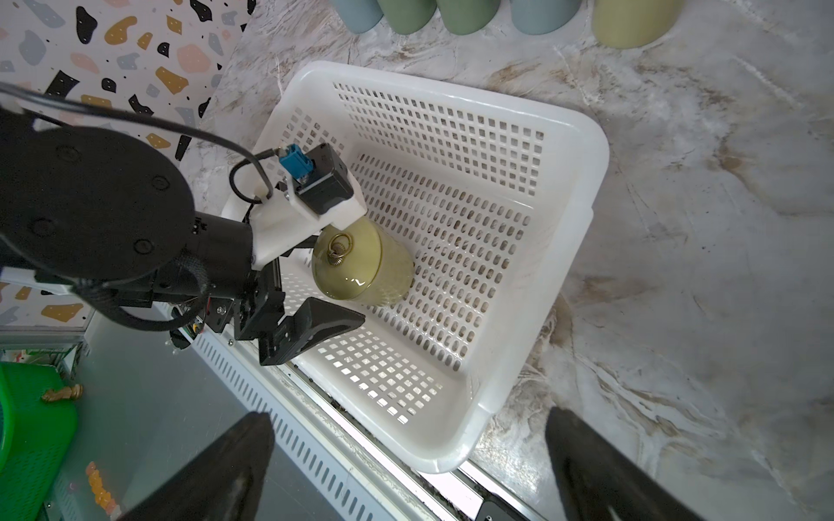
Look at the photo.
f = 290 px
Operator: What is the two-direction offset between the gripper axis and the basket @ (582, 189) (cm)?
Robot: Right by 11.5 cm, up by 3.9 cm.
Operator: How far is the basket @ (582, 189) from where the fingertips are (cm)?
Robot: 18.1 cm.
